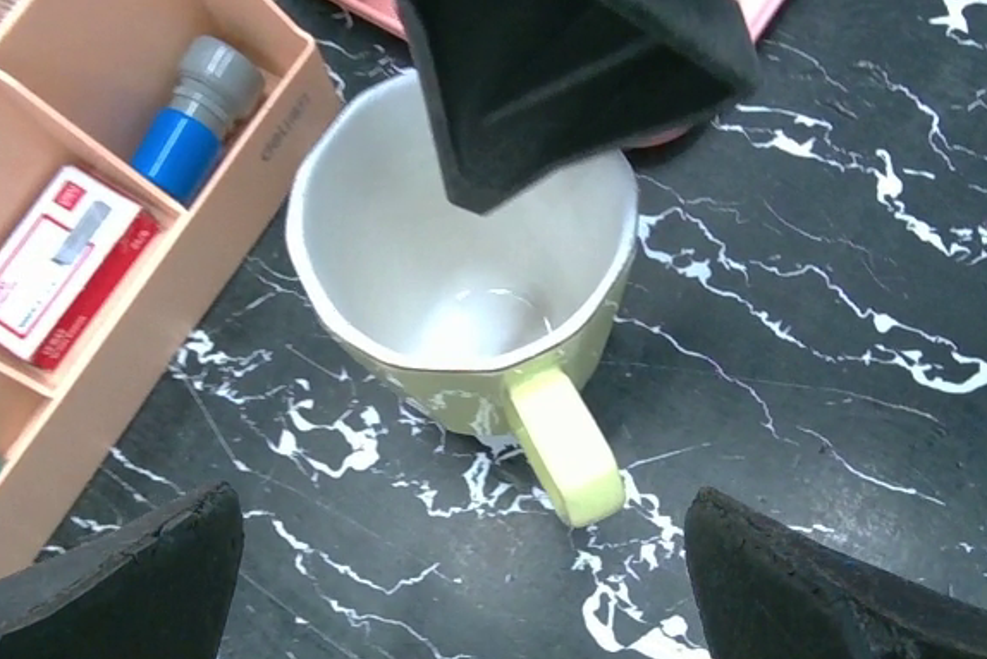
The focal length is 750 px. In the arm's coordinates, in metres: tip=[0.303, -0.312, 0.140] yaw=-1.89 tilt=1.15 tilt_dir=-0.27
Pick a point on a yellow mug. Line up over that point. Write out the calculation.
Yellow mug: at (463, 298)
Spot straight below the gripper: (498, 553)
Error right in the picture ≈ -0.011 m
Error up in the picture ≈ 0.091 m
Picture right, in the arm's axes = (cos(yaw), sin(yaw)) = (cos(-1.89), sin(-1.89)) = (-0.314, -0.949)
Picture up, in the arm's axes = (-sin(yaw), cos(yaw)) = (0.949, -0.314)
Move = error right · picture right + error up · picture up = -0.011 · (-0.314, -0.949) + 0.091 · (0.949, -0.314) = (0.090, -0.018) m
New position = tip + move = (0.303, -0.312) + (0.090, -0.018) = (0.393, -0.330) m
Distance to move = √(0.090² + (-0.018)²) = 0.092 m
Lined up before the move (within 0.02 m)? 0.092 ≥ 0.02, so no
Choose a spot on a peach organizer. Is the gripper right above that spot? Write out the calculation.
Peach organizer: at (18, 80)
Spot straight below the gripper: (498, 553)
Error right in the picture ≈ -0.156 m
Error up in the picture ≈ 0.150 m
Picture right, in the arm's axes = (cos(yaw), sin(yaw)) = (cos(-1.89), sin(-1.89)) = (-0.314, -0.949)
Picture up, in the arm's axes = (-sin(yaw), cos(yaw)) = (0.949, -0.314)
Move = error right · picture right + error up · picture up = -0.156 · (-0.314, -0.949) + 0.150 · (0.949, -0.314) = (0.191, 0.101) m
New position = tip + move = (0.303, -0.312) + (0.191, 0.101) = (0.494, -0.211) m
Distance to move = √(0.191² + 0.101²) = 0.216 m
Lined up (within 0.02 m)? 0.216 ≥ 0.02, so no
